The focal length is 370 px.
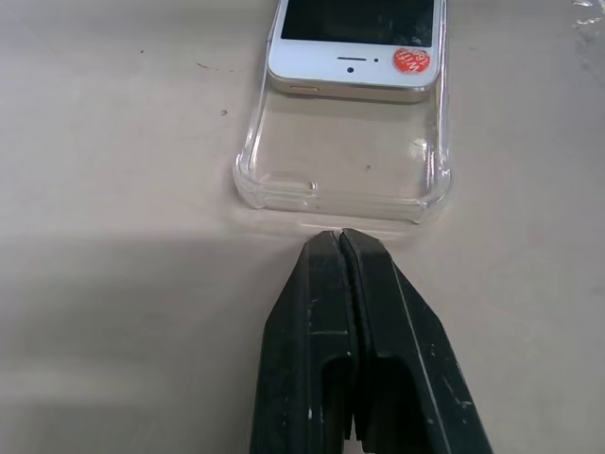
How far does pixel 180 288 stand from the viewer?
103 mm

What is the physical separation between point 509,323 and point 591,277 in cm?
2.5

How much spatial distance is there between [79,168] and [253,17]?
0.08 metres

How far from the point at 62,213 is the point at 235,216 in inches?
2.16

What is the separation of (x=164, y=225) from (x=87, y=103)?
0.200ft

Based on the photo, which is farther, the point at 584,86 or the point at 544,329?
the point at 584,86

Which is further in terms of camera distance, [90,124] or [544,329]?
[90,124]

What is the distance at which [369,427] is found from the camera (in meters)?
0.06

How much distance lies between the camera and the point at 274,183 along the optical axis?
109mm

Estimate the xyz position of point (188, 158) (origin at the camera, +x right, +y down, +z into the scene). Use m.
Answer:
(-0.036, -0.022, 0.119)

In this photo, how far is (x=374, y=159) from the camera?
0.11 metres

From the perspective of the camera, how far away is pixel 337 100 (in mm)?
119

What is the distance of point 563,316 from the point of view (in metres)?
0.09

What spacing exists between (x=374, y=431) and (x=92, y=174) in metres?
0.11

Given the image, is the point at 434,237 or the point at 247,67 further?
the point at 247,67

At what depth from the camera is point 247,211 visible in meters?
0.11

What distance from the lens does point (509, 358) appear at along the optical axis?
0.09m

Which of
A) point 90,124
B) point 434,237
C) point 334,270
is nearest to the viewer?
point 334,270

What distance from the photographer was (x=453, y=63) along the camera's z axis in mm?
120

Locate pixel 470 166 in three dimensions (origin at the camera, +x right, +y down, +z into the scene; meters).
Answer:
(0.049, -0.018, 0.109)

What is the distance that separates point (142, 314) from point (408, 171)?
0.278ft

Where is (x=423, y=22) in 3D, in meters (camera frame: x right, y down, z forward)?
(0.040, -0.067, 0.121)

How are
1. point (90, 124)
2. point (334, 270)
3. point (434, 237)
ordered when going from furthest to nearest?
1. point (90, 124)
2. point (434, 237)
3. point (334, 270)
